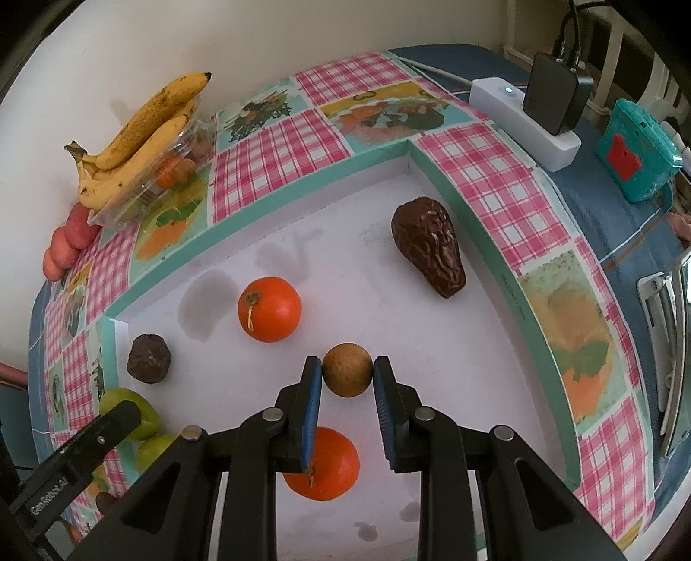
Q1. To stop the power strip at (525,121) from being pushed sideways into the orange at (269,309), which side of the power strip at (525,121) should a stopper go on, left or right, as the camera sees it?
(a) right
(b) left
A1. (b)

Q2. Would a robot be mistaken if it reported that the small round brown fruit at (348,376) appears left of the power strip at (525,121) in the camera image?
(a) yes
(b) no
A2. (b)

